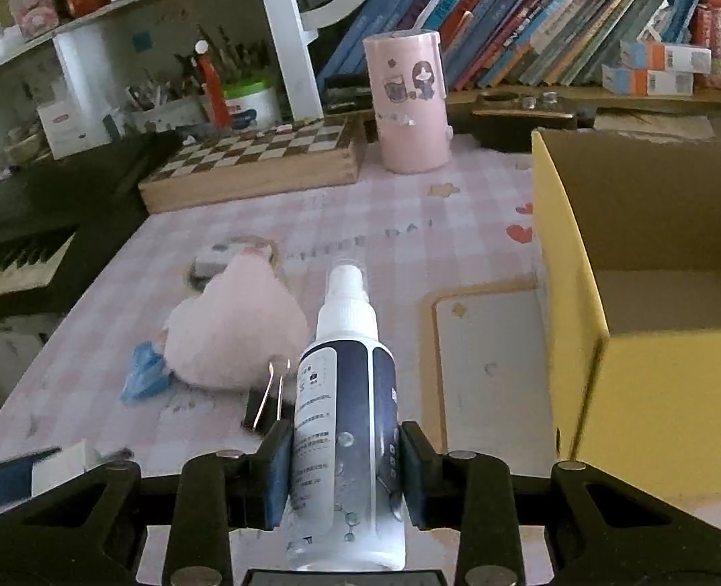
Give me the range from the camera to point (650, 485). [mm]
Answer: 205
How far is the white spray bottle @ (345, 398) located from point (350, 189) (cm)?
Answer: 48
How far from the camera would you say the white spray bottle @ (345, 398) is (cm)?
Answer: 13
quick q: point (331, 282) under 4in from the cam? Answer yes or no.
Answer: no
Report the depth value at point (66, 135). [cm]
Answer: 84
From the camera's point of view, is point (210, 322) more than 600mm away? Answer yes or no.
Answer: no
